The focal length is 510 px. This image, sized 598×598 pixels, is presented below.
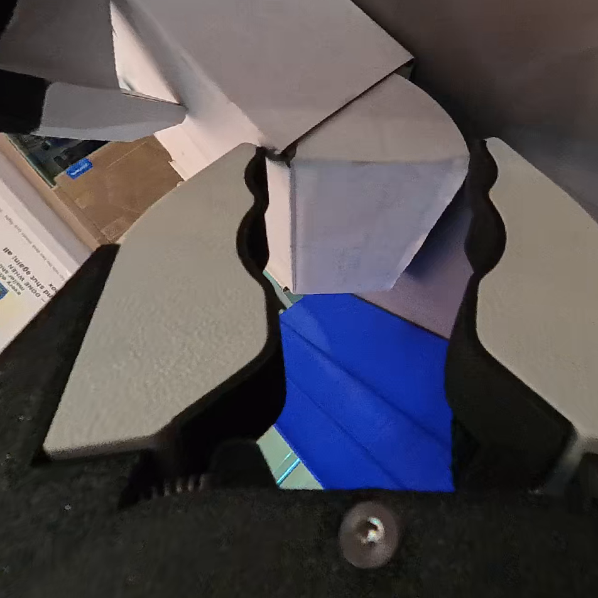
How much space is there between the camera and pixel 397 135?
0.13 m

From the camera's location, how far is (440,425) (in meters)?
0.26

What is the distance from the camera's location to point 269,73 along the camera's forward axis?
0.436 ft

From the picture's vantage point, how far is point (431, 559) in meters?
0.05

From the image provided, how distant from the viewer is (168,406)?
7.3 cm

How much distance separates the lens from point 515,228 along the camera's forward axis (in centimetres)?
9.0

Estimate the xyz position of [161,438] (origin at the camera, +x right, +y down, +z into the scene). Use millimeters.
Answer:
(-15, 15, 70)

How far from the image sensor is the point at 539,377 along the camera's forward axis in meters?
0.07

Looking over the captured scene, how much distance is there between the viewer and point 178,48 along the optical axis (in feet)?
0.45

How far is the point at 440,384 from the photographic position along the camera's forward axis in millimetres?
277
